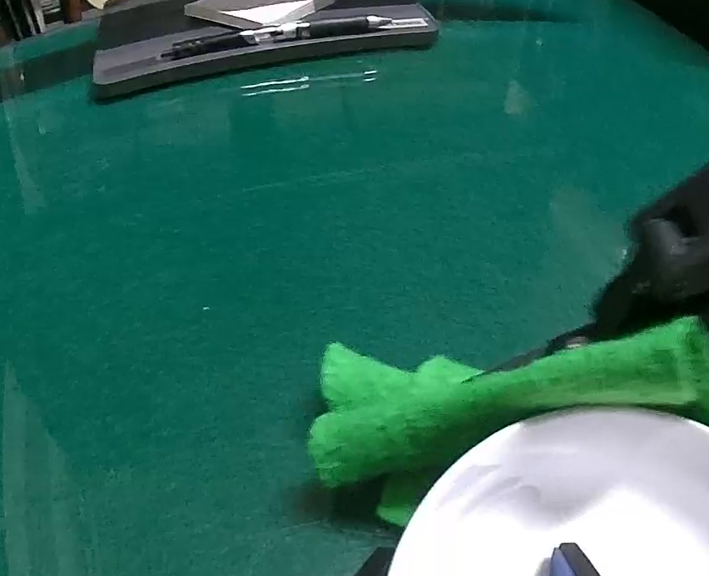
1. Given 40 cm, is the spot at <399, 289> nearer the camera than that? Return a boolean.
true
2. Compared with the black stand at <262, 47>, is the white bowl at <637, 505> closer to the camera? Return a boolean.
true
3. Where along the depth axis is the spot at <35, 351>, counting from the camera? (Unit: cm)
About 21.2 cm from the camera.
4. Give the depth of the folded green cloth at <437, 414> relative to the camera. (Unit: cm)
Roughly 14.7 cm from the viewpoint.
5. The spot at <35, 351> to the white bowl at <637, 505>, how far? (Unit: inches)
8.3 in
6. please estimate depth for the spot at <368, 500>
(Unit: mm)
Somewhere near 172 mm.
